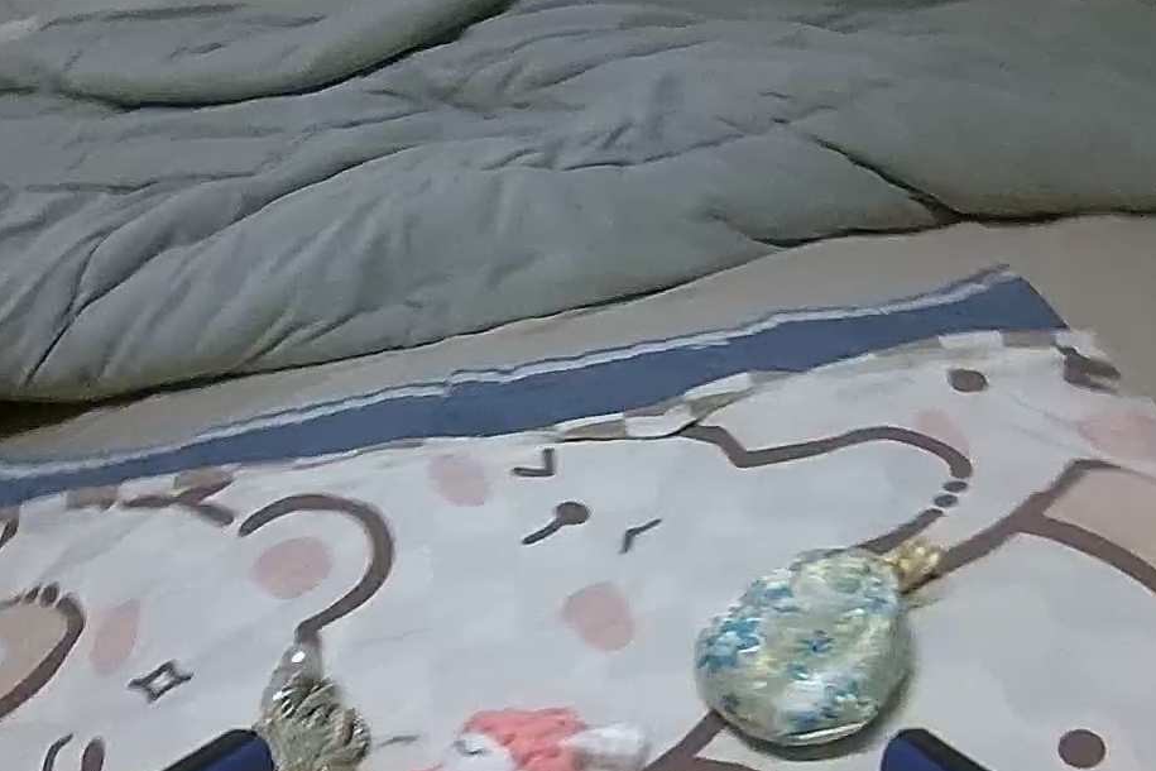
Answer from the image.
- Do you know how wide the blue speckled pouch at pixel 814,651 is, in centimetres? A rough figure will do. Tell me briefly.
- It measures about 9 cm.
